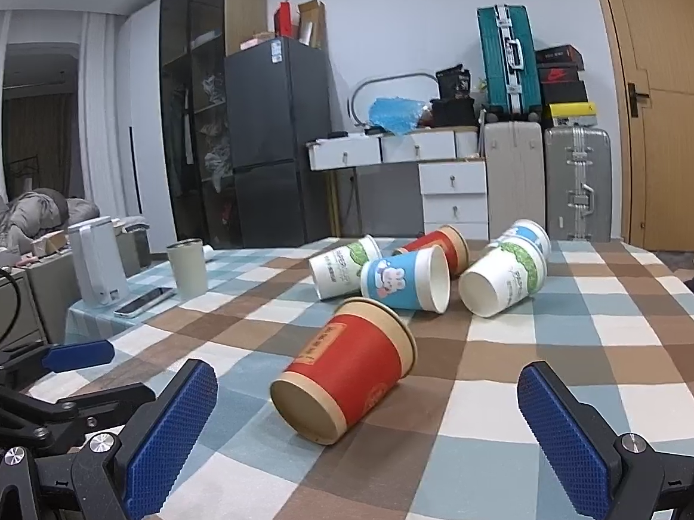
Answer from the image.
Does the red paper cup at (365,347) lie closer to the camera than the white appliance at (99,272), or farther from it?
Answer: closer
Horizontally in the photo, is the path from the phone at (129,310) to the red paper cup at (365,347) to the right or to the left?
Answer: right
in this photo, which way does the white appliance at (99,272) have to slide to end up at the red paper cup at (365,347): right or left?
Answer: right
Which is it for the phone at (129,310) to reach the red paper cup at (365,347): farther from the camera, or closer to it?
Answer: closer
